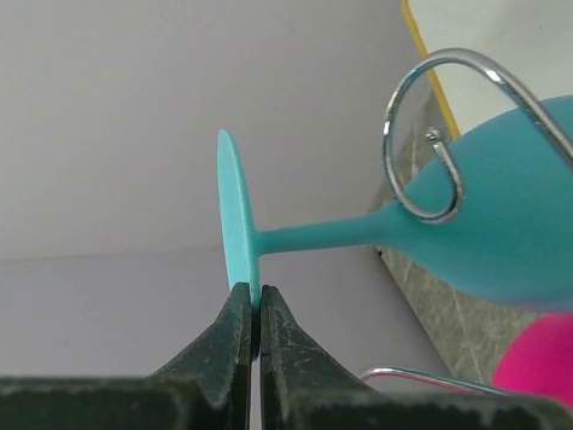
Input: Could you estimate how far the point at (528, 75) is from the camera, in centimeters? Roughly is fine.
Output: That's 38 cm.
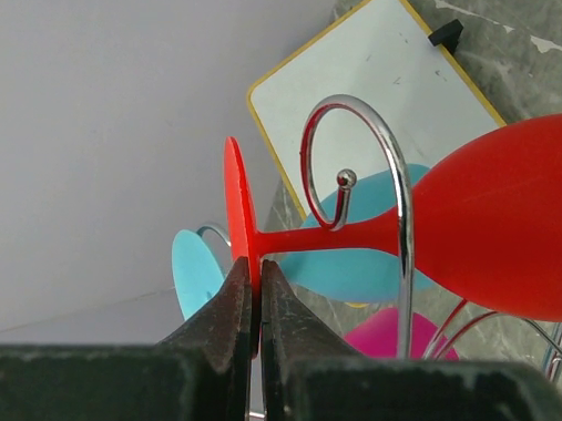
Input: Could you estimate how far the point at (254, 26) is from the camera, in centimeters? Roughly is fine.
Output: That's 55 cm.
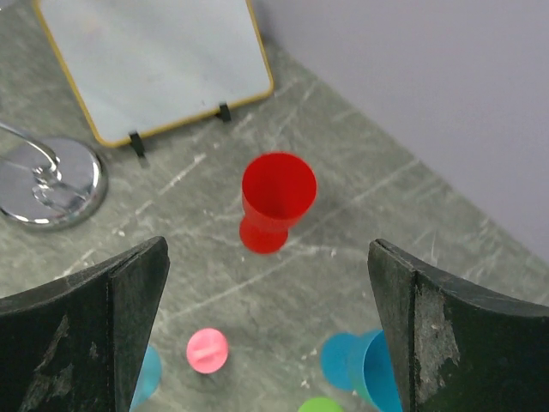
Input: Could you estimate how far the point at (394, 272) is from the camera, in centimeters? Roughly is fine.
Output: That's 12 cm.
